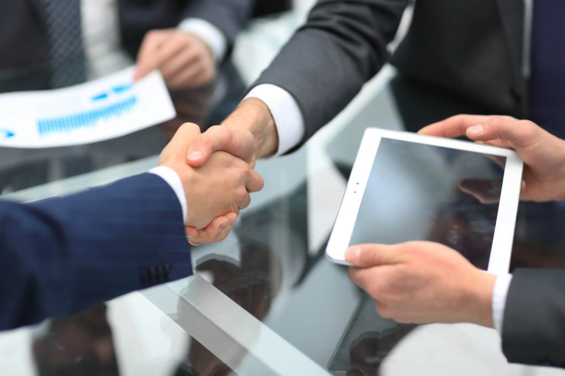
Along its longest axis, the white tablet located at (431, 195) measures 17.3 cm.
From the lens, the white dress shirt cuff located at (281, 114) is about 102.0 cm away.
